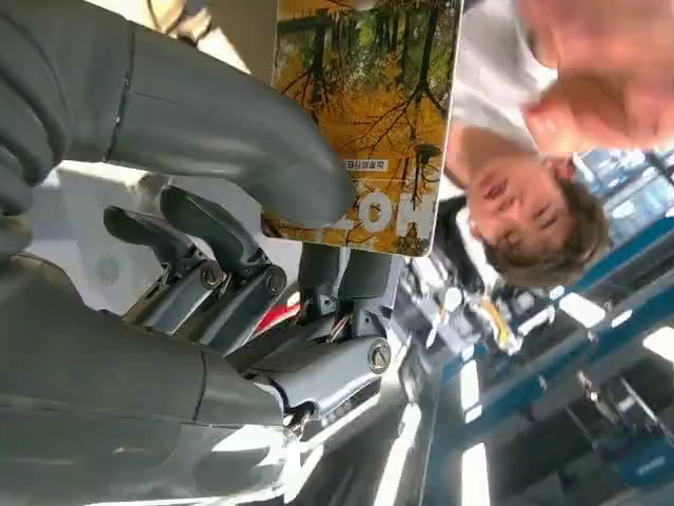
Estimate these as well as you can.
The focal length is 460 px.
Q: Tell me the distance from the viewpoint to pixel (474, 264). Use m. Digits only.
A: 2.05
Q: what is distance of pixel (473, 266) to the camera
Use m. Digits only.
A: 2.05
Q: How far off is pixel (471, 273) from whoever took this picture? Use m. Digits only.
A: 2.07
Q: Give me the range from the camera to pixel (460, 240). Use m. Digits only.
A: 2.07
Q: Any idea how far pixel (473, 266) is from pixel (471, 273)? Use m. Digits only.
A: 0.04
Q: What is the distance between the camera and pixel (455, 264)? Use m. Digits only.
A: 2.10
Q: Straight-line distance, pixel (453, 279) to pixel (460, 240)? Use m. Digits only.
A: 0.18
Q: What's the distance to pixel (453, 279) from the camera position? Use m. Digits only.
A: 2.08
